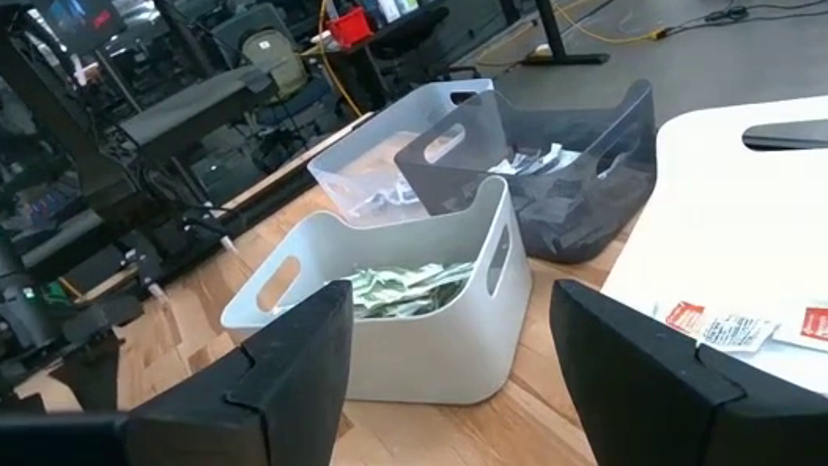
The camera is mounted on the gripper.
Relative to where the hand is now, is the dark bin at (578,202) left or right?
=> Right.
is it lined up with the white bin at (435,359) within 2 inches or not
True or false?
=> False.
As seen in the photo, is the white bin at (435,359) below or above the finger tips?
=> Below.
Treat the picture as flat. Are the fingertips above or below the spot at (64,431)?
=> Above.
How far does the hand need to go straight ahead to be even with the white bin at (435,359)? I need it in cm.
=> 14.7 centimeters.
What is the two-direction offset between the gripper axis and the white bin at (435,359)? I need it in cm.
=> Right: 0.3 centimeters, down: 12.5 centimeters.
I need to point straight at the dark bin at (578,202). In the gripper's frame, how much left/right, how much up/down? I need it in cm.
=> Right: 11.2 centimeters, down: 6.9 centimeters.
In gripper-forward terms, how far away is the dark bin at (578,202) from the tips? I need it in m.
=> 0.257 meters.
